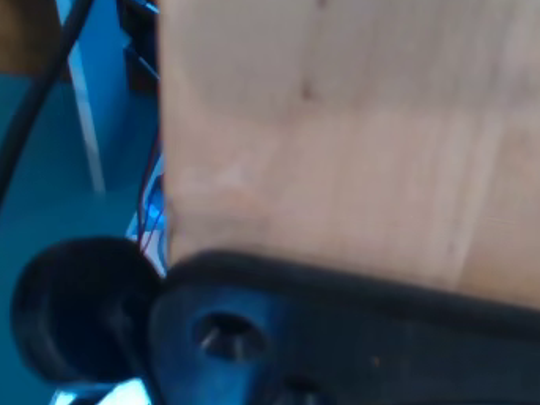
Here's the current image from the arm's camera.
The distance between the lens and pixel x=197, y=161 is 13 cm.
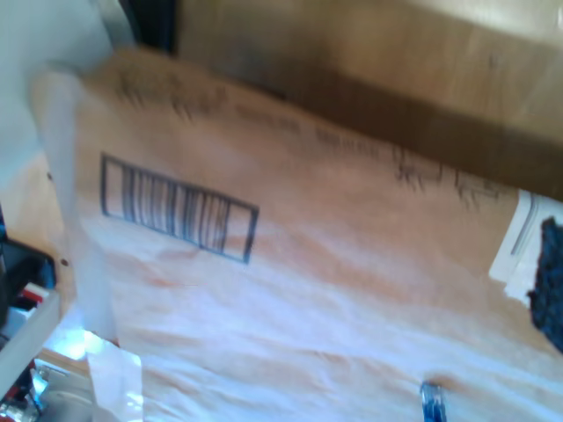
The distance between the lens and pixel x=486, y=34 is 25 cm.
